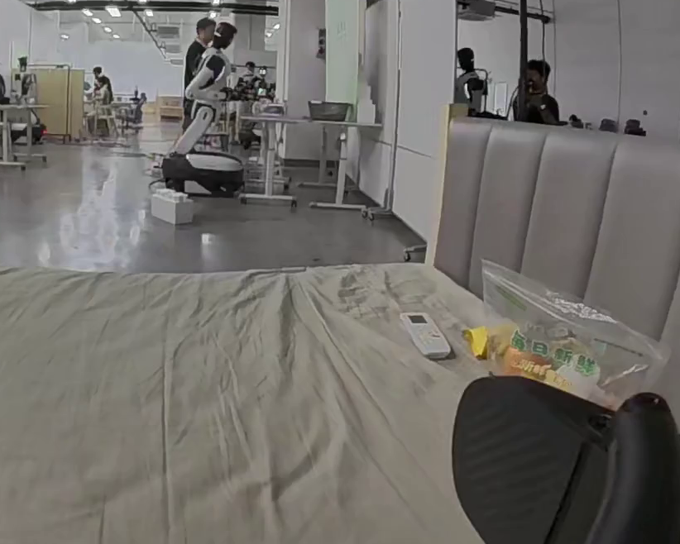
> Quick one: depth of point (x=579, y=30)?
The camera sees point (x=579, y=30) at a depth of 6.98 m.
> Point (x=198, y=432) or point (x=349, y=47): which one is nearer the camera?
The nearer to the camera, of point (x=198, y=432) and point (x=349, y=47), is point (x=198, y=432).
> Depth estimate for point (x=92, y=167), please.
From the look of it, point (x=92, y=167) is 4.65 m from the camera.
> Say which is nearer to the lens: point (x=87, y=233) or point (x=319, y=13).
Out of point (x=87, y=233) and point (x=319, y=13), closest to the camera is point (x=87, y=233).
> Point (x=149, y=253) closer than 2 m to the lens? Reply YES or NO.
NO
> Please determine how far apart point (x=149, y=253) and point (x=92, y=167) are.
Measured point to point, point (x=149, y=253) and point (x=92, y=167) are 2.94 m apart.
